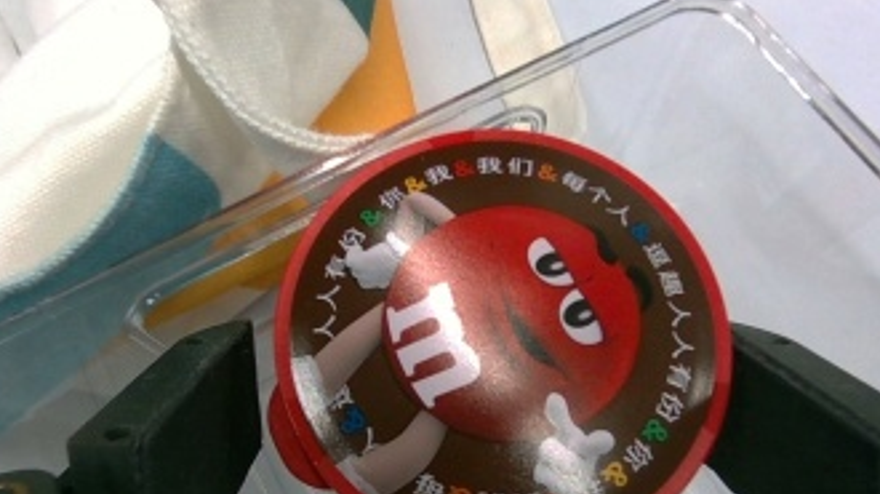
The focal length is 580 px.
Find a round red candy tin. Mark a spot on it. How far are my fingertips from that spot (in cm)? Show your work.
Where the fingertips would meet: pixel (473, 359), depth: about 11.2 cm
Round red candy tin: pixel (505, 335), depth: about 8.3 cm
Forward = object depth - fingertip depth = 8.3 - 11.2 = -2.9 cm
Right of the fingertips: about 0.2 cm
Down from the fingertips: about -0.6 cm
Total distance = sqrt(forward^2 + right^2 + down^2) = sqrt((-2.9)^2 + 0.2^2 + (-0.6)^2) = 3.0 cm
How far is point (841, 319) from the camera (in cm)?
16.4
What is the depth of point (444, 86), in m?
0.19
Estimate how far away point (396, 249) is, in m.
0.09
